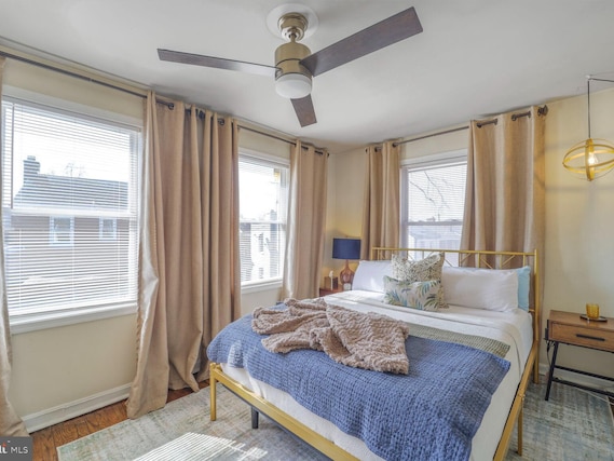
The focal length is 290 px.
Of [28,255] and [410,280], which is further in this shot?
[410,280]

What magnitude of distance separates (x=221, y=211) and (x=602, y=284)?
335 centimetres

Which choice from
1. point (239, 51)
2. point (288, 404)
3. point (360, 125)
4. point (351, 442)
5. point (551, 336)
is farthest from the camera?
point (360, 125)

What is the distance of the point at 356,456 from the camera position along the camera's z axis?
1233mm

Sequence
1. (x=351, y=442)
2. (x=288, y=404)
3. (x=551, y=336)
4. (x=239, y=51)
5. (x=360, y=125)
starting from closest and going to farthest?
1. (x=351, y=442)
2. (x=288, y=404)
3. (x=239, y=51)
4. (x=551, y=336)
5. (x=360, y=125)

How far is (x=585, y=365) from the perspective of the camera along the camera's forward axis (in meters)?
2.51

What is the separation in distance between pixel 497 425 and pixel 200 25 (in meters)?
2.51

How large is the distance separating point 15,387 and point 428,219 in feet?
12.6

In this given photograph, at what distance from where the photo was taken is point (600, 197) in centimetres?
245

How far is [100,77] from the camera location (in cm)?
219

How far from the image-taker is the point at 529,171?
267 cm

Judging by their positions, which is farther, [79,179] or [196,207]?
[196,207]

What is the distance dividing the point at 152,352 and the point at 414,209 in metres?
3.08

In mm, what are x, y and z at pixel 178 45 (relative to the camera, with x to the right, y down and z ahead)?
(-811, -1163, 1830)

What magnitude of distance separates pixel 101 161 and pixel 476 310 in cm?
322

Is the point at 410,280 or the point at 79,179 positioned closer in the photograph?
the point at 79,179

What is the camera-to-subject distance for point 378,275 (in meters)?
3.03

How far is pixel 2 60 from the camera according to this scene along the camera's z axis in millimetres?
1787

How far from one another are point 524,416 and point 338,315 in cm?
162

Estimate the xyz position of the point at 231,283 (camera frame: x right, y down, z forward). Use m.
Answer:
(-0.77, 0.54, 2.95)

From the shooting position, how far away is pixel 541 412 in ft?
7.08

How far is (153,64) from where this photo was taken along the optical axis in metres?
2.04

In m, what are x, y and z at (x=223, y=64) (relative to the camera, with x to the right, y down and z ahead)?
(-0.44, -0.89, 1.55)
